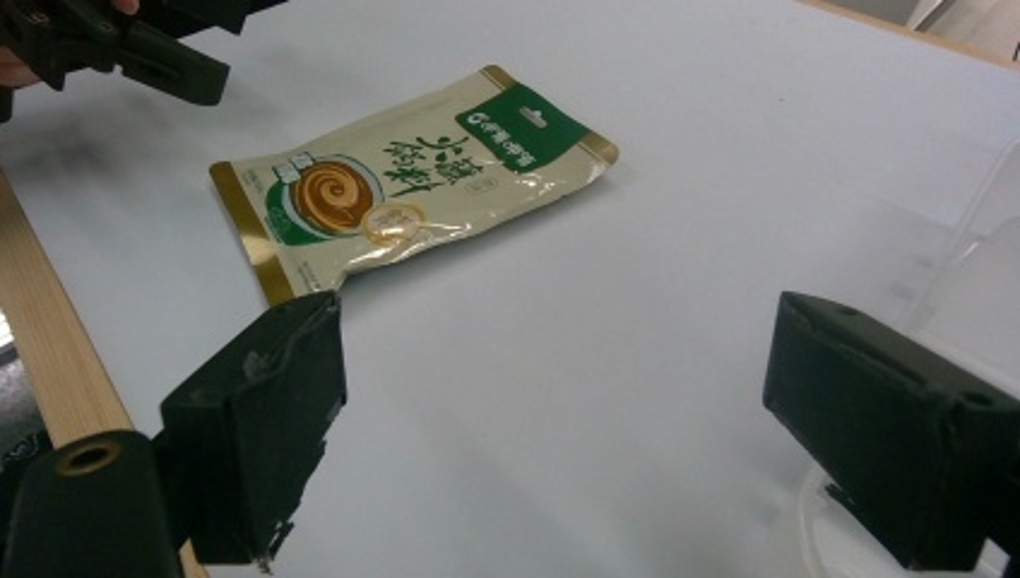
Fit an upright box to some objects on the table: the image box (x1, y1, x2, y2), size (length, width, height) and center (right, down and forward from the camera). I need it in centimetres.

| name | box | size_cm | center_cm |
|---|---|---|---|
| beige green food packet | [209, 67, 618, 303] | [18.0, 11.8, 1.6] | [-5.2, -6.3, 27.7] |

